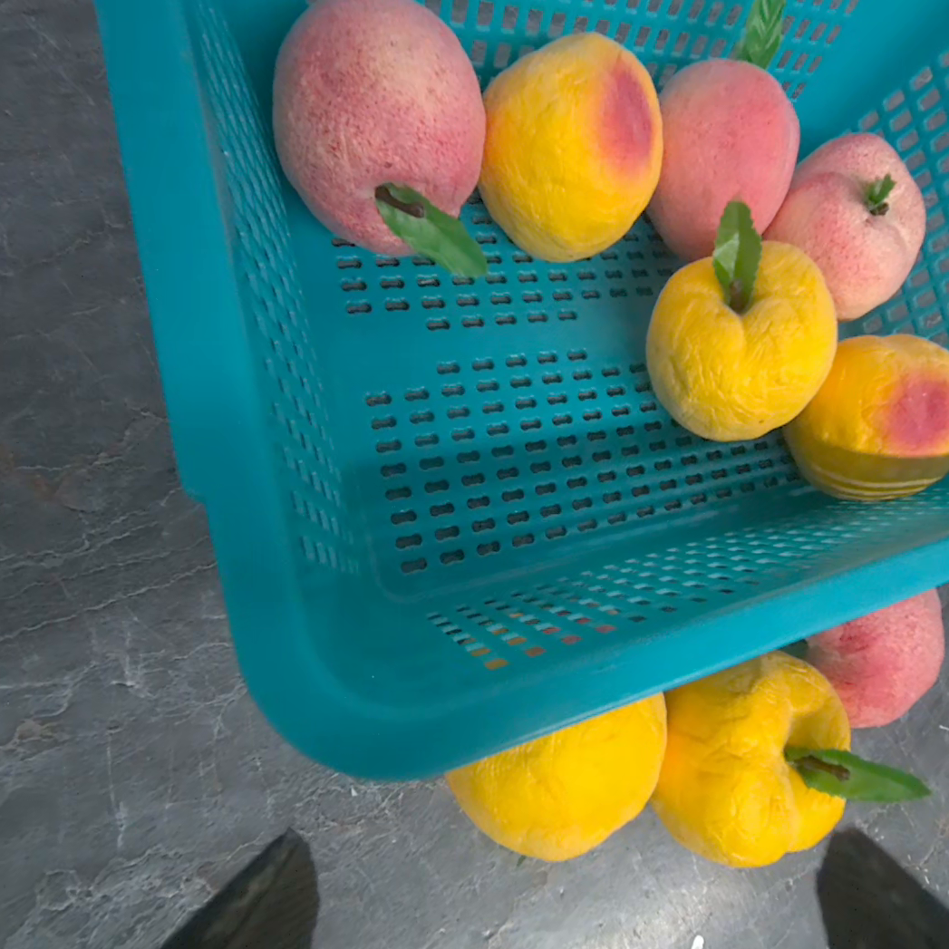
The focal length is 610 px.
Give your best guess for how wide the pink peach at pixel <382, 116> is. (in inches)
2.7 inches
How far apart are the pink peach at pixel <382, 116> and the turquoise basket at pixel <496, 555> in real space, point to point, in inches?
5.8 inches
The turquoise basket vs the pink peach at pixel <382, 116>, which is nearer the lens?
The pink peach
